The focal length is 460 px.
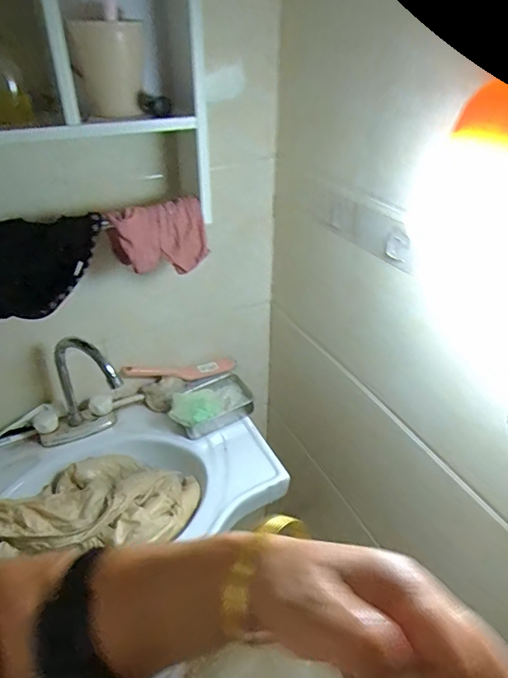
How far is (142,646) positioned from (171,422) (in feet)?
2.210

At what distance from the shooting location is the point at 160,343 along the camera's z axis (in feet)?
3.151

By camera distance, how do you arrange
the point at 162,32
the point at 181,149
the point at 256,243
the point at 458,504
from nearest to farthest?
the point at 162,32, the point at 181,149, the point at 458,504, the point at 256,243

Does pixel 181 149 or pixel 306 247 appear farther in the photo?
pixel 306 247

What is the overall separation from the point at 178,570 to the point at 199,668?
1066 mm

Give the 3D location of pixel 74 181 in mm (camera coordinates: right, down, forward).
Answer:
(-268, -236, 689)

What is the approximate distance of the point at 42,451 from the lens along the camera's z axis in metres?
0.823

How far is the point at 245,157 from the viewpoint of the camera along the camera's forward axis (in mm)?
816

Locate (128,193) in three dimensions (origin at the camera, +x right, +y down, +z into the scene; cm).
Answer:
(-21.9, -25.3, 80.3)

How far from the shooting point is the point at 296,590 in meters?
0.181

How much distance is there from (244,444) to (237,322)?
29.1 centimetres

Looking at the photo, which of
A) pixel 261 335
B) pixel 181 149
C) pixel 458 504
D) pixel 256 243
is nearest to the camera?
pixel 181 149

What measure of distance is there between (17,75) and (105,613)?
1.926ft

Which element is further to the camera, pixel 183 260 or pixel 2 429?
pixel 2 429

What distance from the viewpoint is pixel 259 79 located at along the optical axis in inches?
29.18

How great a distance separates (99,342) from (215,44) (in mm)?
532

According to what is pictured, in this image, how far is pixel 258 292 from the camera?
3.256 ft

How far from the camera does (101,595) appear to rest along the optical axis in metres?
0.252

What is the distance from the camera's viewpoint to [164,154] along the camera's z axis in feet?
2.379

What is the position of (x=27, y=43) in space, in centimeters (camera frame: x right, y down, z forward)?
(-25.8, -33.7, 52.6)

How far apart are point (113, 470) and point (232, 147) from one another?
2.001ft

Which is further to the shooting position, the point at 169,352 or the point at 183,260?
the point at 169,352

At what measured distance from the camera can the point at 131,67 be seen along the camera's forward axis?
0.601 m
